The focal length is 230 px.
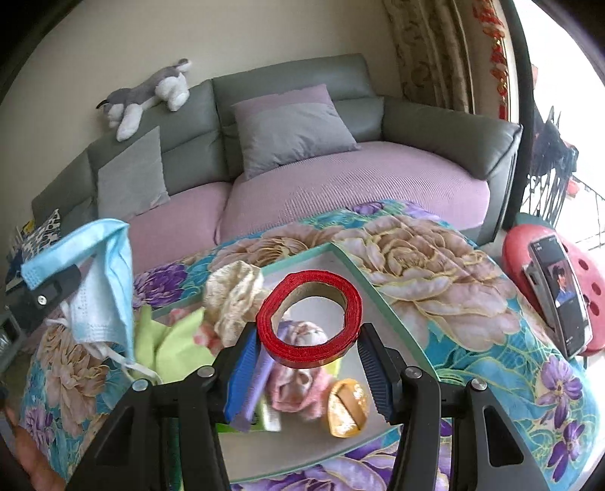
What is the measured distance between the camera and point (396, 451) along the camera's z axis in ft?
0.45

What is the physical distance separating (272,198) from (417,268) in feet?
1.29

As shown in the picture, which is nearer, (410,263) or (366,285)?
(366,285)

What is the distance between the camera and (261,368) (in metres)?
0.17

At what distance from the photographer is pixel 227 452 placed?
15.6cm

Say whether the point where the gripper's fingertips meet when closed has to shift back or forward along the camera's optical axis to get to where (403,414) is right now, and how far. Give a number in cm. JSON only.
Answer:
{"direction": "back", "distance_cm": 6.7}

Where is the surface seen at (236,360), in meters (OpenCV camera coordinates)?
(-0.028, 0.038, 0.085)

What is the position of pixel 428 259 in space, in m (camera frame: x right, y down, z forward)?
(0.162, -0.010, 0.280)

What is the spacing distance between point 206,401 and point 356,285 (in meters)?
0.23

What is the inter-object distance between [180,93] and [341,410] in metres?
1.17

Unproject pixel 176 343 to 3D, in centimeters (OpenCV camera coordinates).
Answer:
(-11.9, 7.0, 18.0)

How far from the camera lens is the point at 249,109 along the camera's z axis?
0.71m

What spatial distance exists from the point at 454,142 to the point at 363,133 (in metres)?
0.43

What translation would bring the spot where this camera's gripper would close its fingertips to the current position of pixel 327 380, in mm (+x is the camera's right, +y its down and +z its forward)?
(15, 50, 31)

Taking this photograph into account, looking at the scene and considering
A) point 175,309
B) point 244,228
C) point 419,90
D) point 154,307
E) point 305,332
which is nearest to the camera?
point 305,332

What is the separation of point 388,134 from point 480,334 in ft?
3.23

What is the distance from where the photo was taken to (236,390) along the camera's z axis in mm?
75

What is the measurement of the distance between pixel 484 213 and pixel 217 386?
2.650 feet

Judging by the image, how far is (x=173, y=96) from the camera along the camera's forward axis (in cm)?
68.3

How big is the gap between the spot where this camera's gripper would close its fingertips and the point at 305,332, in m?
0.07

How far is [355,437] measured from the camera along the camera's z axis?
0.15 metres

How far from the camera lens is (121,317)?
0.315ft

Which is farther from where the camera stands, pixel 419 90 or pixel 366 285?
pixel 419 90

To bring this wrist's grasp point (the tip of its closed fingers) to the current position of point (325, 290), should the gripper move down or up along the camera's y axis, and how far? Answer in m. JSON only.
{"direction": "up", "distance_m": 0.023}

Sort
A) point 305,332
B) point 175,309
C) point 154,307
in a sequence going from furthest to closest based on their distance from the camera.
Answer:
point 154,307 > point 175,309 > point 305,332

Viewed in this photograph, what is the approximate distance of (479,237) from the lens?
66.7cm

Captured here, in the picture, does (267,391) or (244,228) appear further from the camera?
(244,228)
